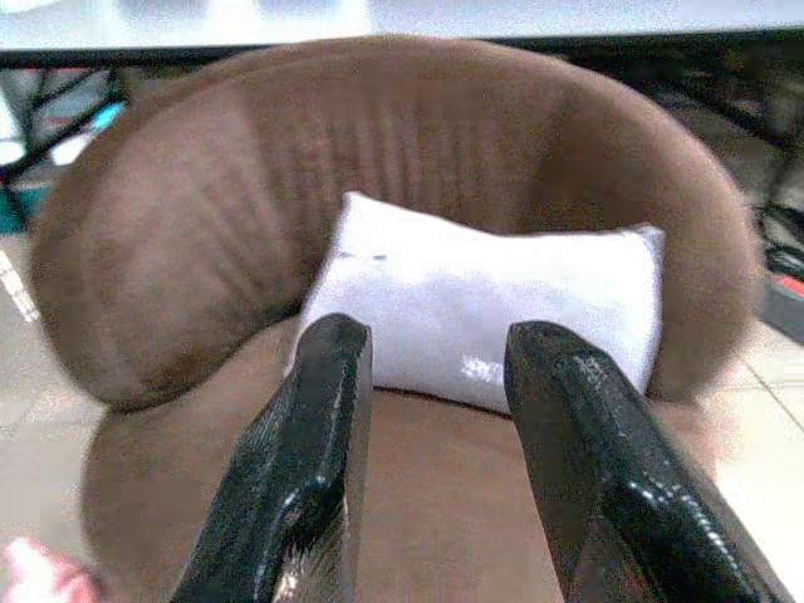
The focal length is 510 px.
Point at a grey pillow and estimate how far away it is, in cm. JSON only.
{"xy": [489, 309], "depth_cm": 53.0}
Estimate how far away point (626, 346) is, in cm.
50.1
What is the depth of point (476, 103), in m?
0.697
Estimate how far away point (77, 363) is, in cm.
55.8
